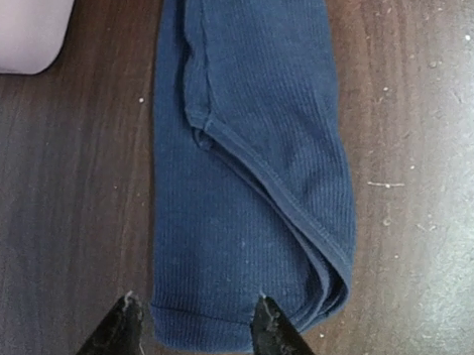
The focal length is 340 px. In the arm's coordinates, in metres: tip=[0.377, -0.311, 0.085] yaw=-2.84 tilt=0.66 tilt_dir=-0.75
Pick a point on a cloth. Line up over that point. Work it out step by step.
Cloth: at (255, 211)
Spot straight below the gripper: (242, 268)
Offset right in the picture ≈ 0.005 m
Offset up in the picture ≈ 0.027 m
Picture right, in the arm's axes = (cos(yaw), sin(yaw)) = (cos(-2.84), sin(-2.84)) = (-0.955, -0.297)
Picture up, in the arm's axes = (-sin(yaw), cos(yaw)) = (0.297, -0.955)
Move = offset right × picture right + offset up × picture up = 0.005 × (-0.955, -0.297) + 0.027 × (0.297, -0.955) = (0.003, -0.027) m
New position = tip + move = (0.377, -0.311) + (0.003, -0.027) = (0.380, -0.338) m
Distance to move = √(0.003² + (-0.027)²) = 0.027 m
Already lined up (within 0.02 m)? 0.027 ≥ 0.02, so no
